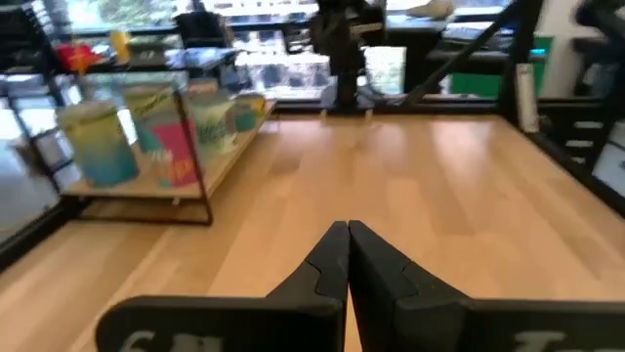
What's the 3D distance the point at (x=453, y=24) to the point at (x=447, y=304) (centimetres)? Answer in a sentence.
The distance is about 145.3 centimetres.
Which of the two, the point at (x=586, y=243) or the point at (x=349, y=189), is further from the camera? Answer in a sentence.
The point at (x=349, y=189) is the farther one.
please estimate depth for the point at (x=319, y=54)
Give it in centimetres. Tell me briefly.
Roughly 49.4 centimetres.
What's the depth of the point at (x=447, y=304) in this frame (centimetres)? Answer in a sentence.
That's 4.0 centimetres.
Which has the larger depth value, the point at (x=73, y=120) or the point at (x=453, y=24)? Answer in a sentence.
I'd go with the point at (x=453, y=24).
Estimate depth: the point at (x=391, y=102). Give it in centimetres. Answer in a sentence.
It's roughly 76.5 centimetres from the lens.
